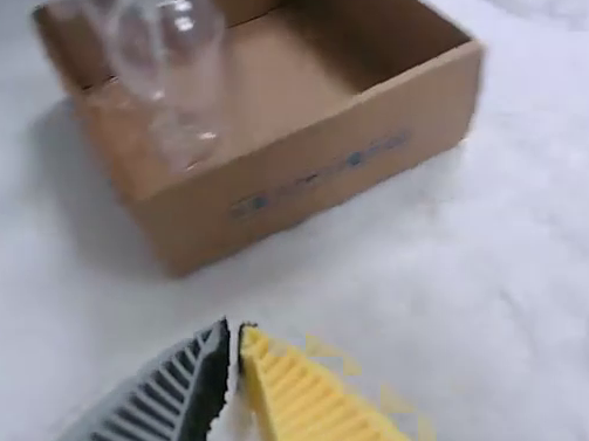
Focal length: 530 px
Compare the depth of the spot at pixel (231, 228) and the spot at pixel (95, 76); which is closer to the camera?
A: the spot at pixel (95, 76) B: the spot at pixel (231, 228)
B
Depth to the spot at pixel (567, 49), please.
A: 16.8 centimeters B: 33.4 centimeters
B
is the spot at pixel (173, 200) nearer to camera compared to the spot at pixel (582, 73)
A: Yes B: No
A
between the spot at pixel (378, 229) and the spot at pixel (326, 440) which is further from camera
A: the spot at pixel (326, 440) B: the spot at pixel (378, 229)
B
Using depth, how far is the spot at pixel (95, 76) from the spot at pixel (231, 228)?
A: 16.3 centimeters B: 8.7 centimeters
A
